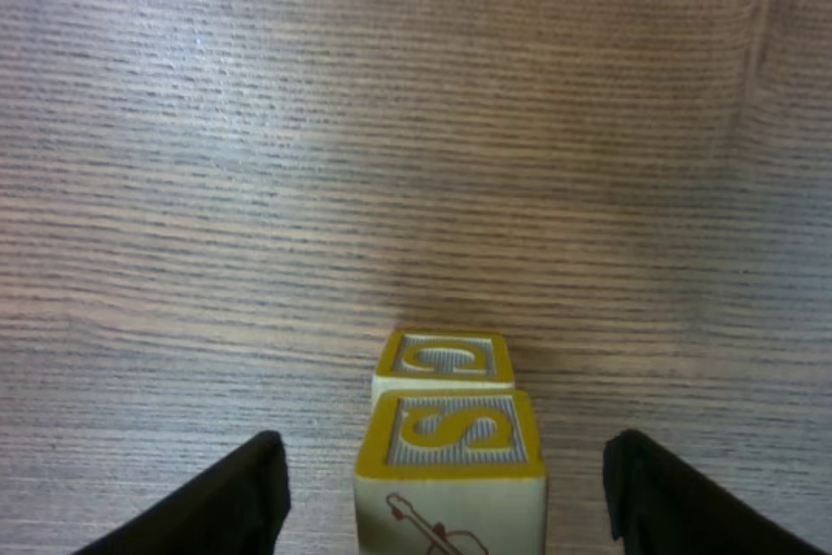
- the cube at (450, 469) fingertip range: 0.7 inches.
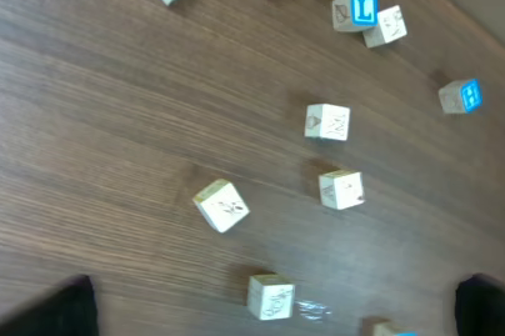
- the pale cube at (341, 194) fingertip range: 11.3 inches.
